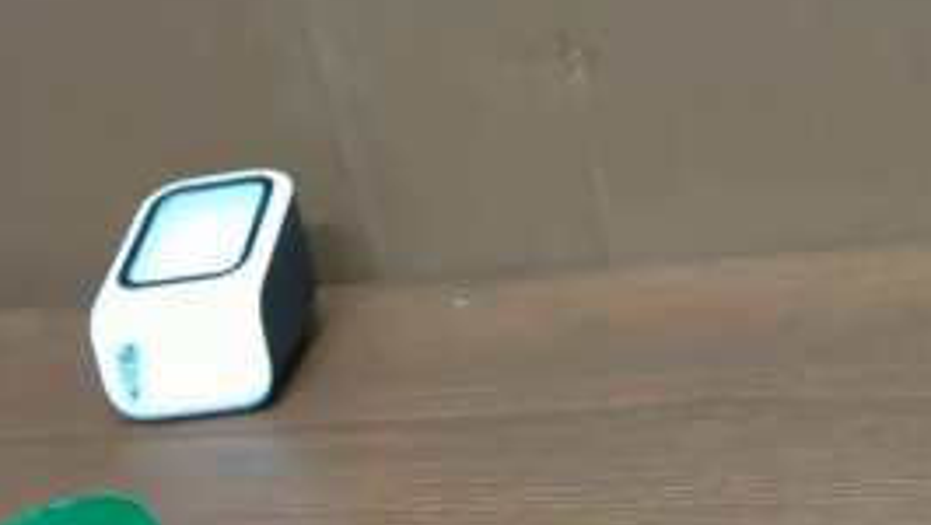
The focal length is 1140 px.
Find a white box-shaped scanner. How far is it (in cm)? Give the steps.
Position in the image: (201, 320)
Endpoints: (95, 307), (314, 282)
Size in the image = √((314 − 95)² + (307 − 282)²) = 220 px
True size ≈ 11.2 cm
Distance = focal length × true size / size in the image = 1140 × 11.2 / 220 = 58.0 cm
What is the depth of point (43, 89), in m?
0.696
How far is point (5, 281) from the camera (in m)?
0.774
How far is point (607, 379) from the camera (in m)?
0.534
